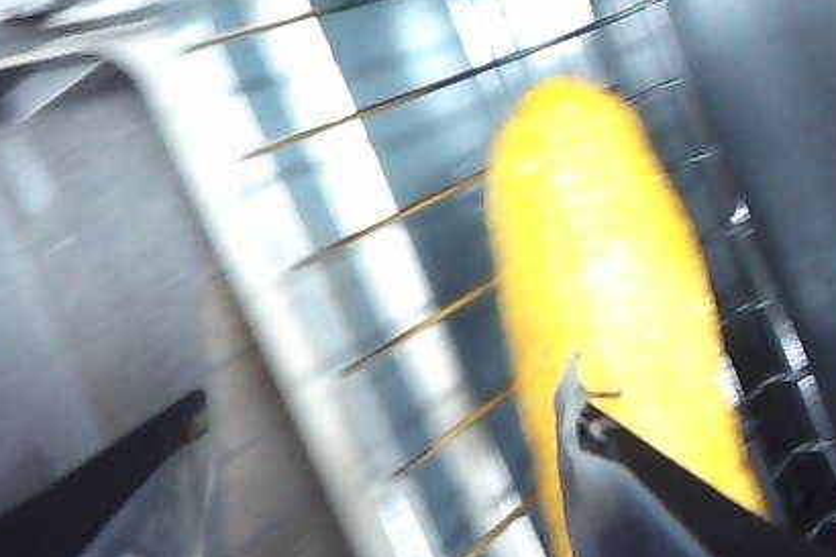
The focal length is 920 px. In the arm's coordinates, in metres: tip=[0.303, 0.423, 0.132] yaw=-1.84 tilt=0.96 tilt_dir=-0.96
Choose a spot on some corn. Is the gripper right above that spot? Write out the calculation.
Corn: at (590, 229)
Where the gripper would land: (64, 455)
Offset right in the picture ≈ 0.067 m
Offset up in the picture ≈ 0.047 m
Picture right, in the arm's axes = (cos(yaw), sin(yaw)) = (cos(-1.84), sin(-1.84)) = (-0.266, -0.964)
Picture up, in the arm's axes = (-sin(yaw), cos(yaw)) = (0.964, -0.266)
Move = offset right × picture right + offset up × picture up = 0.067 × (-0.266, -0.964) + 0.047 × (0.964, -0.266) = (0.027, -0.077) m
Goal = tip + move = (0.303, 0.423) + (0.027, -0.077) = (0.330, 0.346) m
Length of the move = √(0.027² + (-0.077)²) = 0.082 m
Lined up (within 0.02 m)? 0.082 ≥ 0.02, so no
